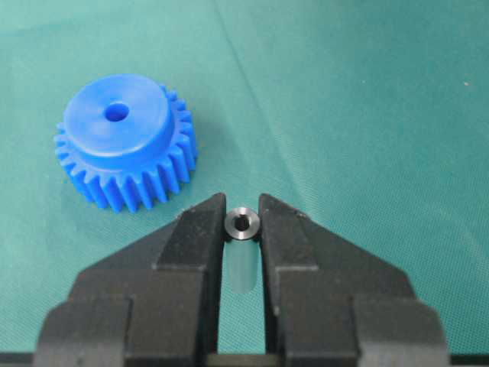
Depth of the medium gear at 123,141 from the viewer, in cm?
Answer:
Somewhere near 25.8 centimeters.
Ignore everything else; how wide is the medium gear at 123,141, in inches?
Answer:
It's about 3.0 inches across.
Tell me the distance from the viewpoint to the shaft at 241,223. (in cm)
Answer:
About 14.6 centimeters.
